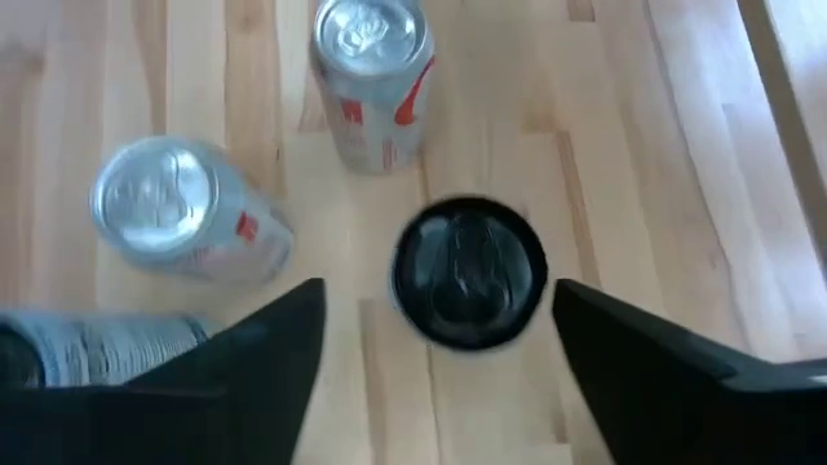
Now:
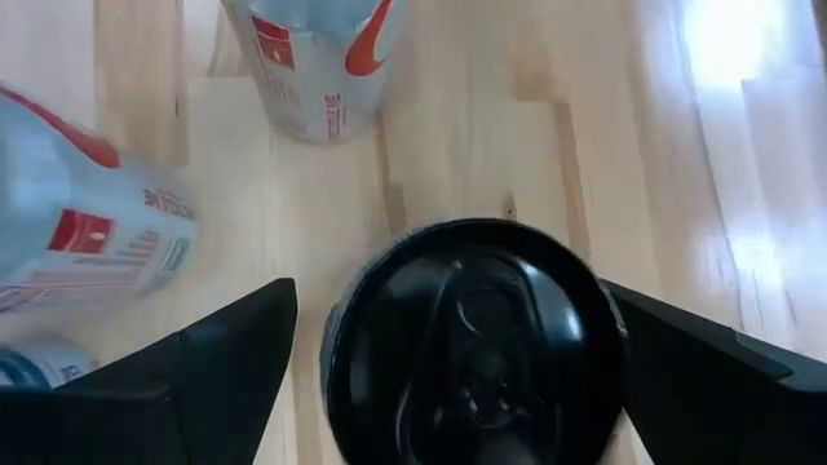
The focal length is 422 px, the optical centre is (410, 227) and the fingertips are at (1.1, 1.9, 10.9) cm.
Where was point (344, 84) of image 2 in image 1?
[395, 132]
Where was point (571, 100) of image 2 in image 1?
[571, 129]
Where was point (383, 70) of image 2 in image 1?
[420, 120]
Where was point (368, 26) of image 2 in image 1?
[410, 94]
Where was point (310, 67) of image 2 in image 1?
[373, 123]
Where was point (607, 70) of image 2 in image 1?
[601, 104]
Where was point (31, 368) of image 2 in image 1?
[202, 329]
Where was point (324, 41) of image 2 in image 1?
[382, 106]
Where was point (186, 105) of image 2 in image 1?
[284, 153]
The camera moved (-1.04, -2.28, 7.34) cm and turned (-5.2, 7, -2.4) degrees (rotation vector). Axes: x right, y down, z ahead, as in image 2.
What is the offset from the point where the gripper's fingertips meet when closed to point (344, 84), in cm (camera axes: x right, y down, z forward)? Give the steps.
Match in image 1: (395, 132)
Lens distortion: small
Without the rotation = (395, 132) rotated by (5.2, -7, 2.4) degrees = (347, 88)
Shift in y = 88 - 84 = 4 px, too small to triangulate
Depth by eye: about 16.1 cm
Right of the camera = (x - centre x) * depth / focal length = (344 - 410) * 16.1 / 422 = -2.5 cm
Down from the camera = (y - centre y) * depth / focal length = (84 - 227) * 16.1 / 422 = -5.5 cm
Offset = (right, down, depth) - fingertips = (-2.5, -5.5, 16.1) - (1.1, 1.9, 10.9) = (-3.6, -7.4, 5.2) cm
Is that point where the fingertips would close? no
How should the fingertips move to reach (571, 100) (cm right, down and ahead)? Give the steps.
Match in image 1: (571, 129)
Lens distortion: small
Without the rotation = (571, 129) rotated by (5.2, -7, 2.4) degrees = (522, 98)
Shift in x = 522 - 571 = -49 px
Pixels from centre = 522 - 410 = 112 px
Depth = (focal length * move right - pixels from centre * move ahead) / shift = (422 * (-1.04) - 112 * 7.34) / (-49) = (-438.88 - 822.08) / (-49) = -1260.96 / (-49) = 25.7 cm
Right of the camera = (x - centre x) * depth / focal length = (571 - 410) * 25.7 / 422 = 9.8 cm
Down from the camera = (y - centre y) * depth / focal length = (100 - 227) * 25.7 / 422 = -7.7 cm
Offset = (right, down, depth) - fingertips = (9.8, -7.7, 25.7) - (1.1, 1.9, 10.9) = (8.7, -9.6, 14.8) cm
Is that point where the fingertips would close? no
